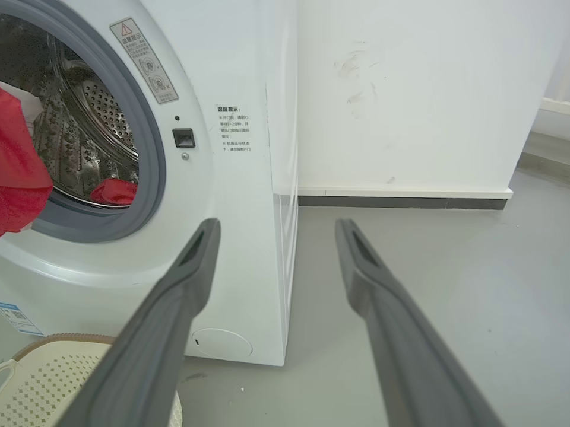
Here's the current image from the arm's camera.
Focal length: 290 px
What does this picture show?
A gripper is held in front of a white front-loading washing machine with its door opening uncovered and red fabric in and around the drum.
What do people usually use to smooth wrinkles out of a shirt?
An iron
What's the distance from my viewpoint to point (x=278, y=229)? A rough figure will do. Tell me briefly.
Measured from the camera, point (x=278, y=229) is 16 inches away.
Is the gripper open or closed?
It's open.
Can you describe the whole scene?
On the left is a white front-loading washer with red cloth at its opening and inside its metal drum, and a cream basket with holes sits on the floor below it. The floor is plain grey and the white wall behind has some smudges and a dark strip along its base. Two grey gripper fingers reach in from the bottom of the view.
